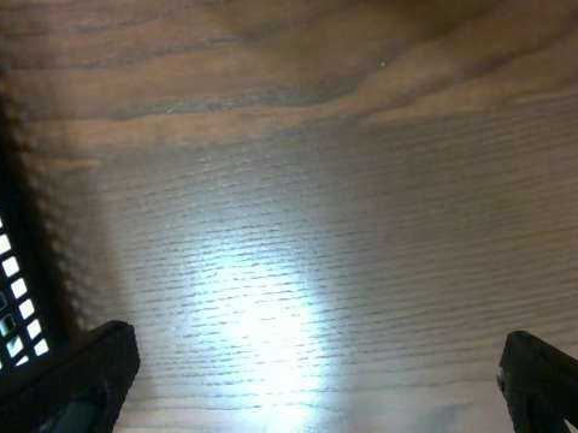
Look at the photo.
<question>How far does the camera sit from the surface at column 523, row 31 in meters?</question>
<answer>Approx. 0.176 m.</answer>
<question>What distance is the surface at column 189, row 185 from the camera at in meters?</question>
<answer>Approx. 0.213 m.</answer>
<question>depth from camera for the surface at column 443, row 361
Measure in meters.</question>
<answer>Approx. 0.231 m.</answer>
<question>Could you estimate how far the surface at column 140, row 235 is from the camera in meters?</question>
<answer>Approx. 0.223 m.</answer>
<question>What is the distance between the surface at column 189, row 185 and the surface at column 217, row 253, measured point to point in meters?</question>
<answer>Approx. 0.040 m.</answer>
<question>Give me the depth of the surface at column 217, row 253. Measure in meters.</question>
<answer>Approx. 0.223 m.</answer>
